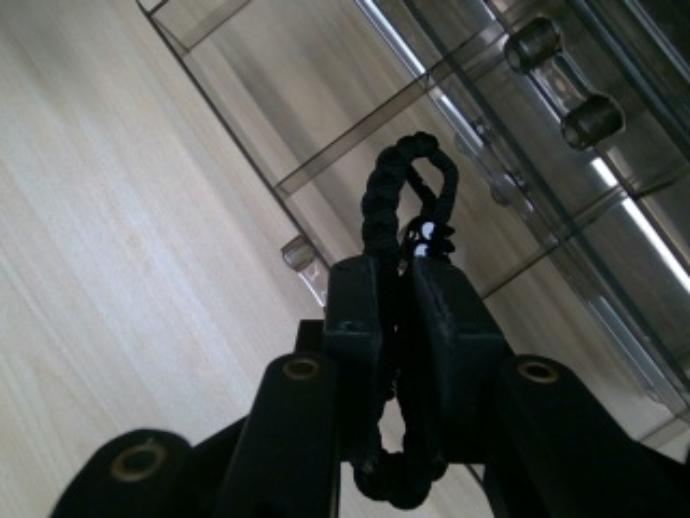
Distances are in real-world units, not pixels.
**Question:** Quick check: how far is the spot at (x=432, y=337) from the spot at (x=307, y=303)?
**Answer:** around 129 mm

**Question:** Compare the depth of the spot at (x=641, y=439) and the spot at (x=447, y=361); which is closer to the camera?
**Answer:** the spot at (x=447, y=361)

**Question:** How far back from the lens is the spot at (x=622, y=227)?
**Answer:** around 199 mm

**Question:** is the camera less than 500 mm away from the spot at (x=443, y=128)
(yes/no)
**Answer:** yes

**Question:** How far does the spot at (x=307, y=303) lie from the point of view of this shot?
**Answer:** around 205 mm

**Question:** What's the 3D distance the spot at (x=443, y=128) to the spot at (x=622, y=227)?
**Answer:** around 87 mm

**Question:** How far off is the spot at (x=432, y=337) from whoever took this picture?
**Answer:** around 80 mm

